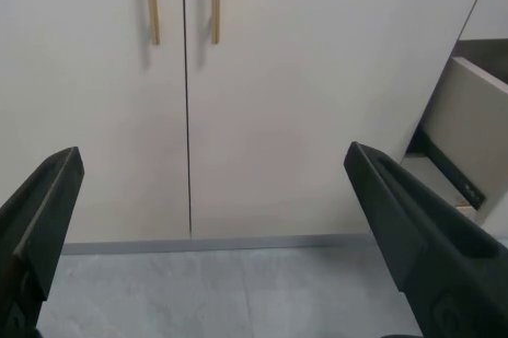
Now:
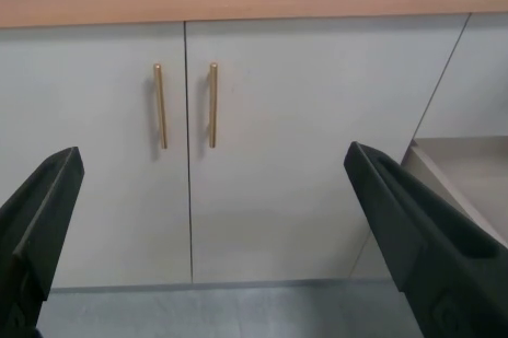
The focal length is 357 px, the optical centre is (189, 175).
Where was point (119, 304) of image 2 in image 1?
[109, 267]
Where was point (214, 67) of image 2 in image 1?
out of view
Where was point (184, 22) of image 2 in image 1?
out of view
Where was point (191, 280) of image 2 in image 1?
[189, 236]
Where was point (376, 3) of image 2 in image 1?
out of view
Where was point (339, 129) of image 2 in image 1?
[368, 27]
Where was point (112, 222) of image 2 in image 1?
[97, 156]
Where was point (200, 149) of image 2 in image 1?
[200, 53]
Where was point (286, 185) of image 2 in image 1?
[301, 106]
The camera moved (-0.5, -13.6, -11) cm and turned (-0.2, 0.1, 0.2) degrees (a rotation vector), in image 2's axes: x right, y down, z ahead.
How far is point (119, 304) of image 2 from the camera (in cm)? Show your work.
Same point in image 1: (109, 267)
Lens distortion: small
Corrected for the turn = (109, 267) rotated by (0.2, -0.1, -0.2) degrees = (109, 266)
Disparity in y = 266 − 304 = -38 px
Pixels from centre = 266 − 175 = 91 px
Depth = (focal length × move down − pixels from centre × move ahead) / disparity = (357 × (-13.6) − 91 × (-11)) / (-38) = (-4855.2 − (-1001)) / (-38) = -3854.2 / (-38) = 101.4 cm
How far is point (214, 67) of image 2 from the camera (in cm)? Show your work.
Same point in image 1: out of view, so can't triangulate
Depth ≈ 50.9 cm
